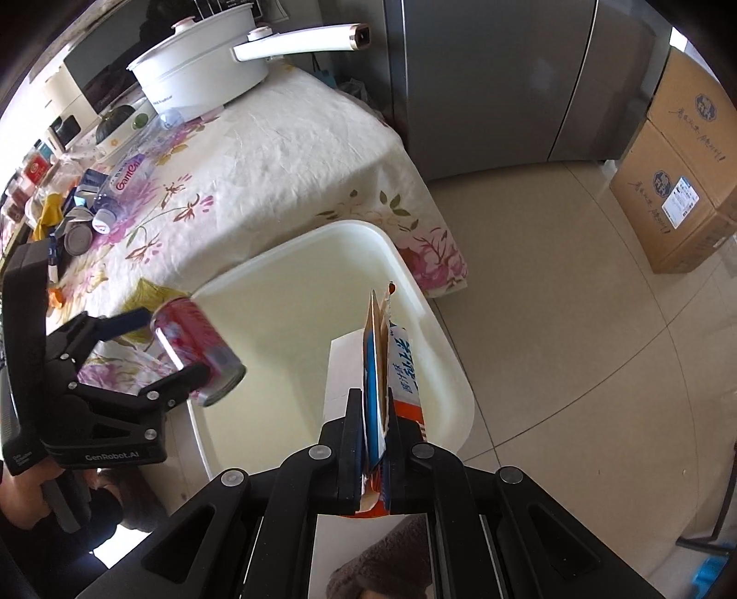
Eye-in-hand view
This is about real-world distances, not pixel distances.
Query: Tell me the distance between the spot at (430, 237) and the spot at (148, 455).
Result: 32.5 cm
Query: What distance separates the spot at (299, 206) from the camera?
Result: 22.4 cm
Query: Which one is closer to the lens, the spot at (237, 136) or the spot at (148, 455), in this image?
Result: the spot at (148, 455)
